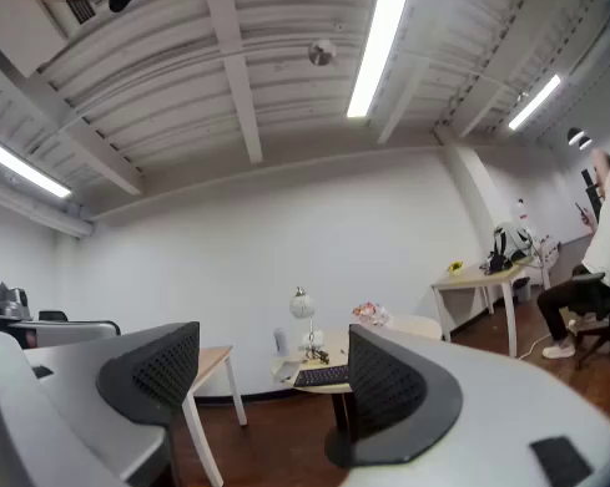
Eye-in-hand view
Question: Looking at this photo, what's the depth of pixel <331, 213>? In m, please.
Answer: 2.10

Question: which is deeper the keyboard or pixel <384, 254>
Answer: pixel <384, 254>

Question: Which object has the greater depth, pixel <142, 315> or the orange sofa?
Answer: orange sofa not found

Question: How far is it from pixel <102, 224> over to pixel <341, 248>? In m, please.
Answer: 3.24

